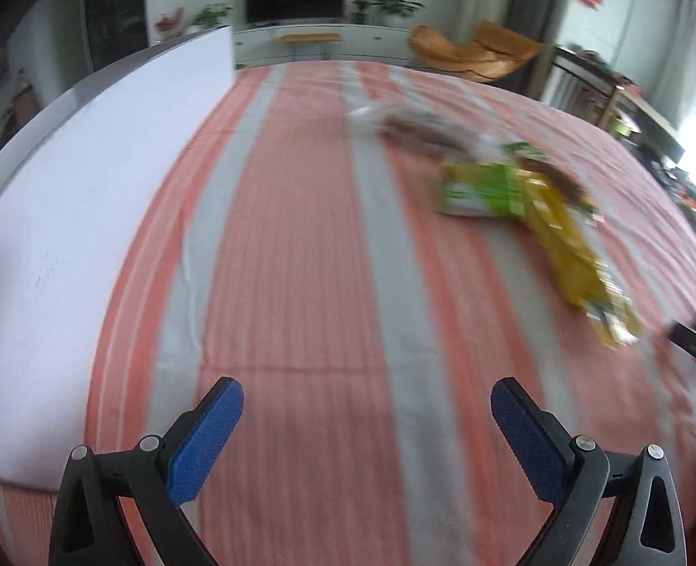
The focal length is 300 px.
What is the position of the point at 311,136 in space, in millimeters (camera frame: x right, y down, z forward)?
(-36, -139, 257)

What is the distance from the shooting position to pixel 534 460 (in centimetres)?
6.5

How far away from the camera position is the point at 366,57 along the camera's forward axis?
2013 mm

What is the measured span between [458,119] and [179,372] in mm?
381

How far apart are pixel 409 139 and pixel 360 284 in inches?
6.46

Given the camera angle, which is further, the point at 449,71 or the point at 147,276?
the point at 449,71

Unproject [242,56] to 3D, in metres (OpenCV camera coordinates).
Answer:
(-0.954, -1.987, 1.916)

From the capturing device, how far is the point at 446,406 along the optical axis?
0.126 metres

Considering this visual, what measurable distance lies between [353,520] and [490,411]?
0.082m

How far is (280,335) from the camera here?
14.4cm

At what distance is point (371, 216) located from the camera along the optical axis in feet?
0.641

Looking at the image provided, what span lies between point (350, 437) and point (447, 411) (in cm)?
4.7

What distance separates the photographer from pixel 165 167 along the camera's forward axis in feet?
0.652

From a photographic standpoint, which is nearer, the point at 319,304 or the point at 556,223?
the point at 319,304

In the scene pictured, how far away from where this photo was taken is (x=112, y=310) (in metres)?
0.143

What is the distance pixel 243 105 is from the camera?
311 mm

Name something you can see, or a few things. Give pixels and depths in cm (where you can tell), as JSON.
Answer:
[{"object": "green packet", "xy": [481, 190], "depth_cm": 19.6}, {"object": "white box wall", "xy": [74, 214]}, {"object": "worktop", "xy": [313, 300], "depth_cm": 15.7}, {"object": "long yellow packet", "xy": [572, 252], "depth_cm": 15.9}]

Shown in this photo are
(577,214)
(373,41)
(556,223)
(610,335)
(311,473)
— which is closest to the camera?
(311,473)
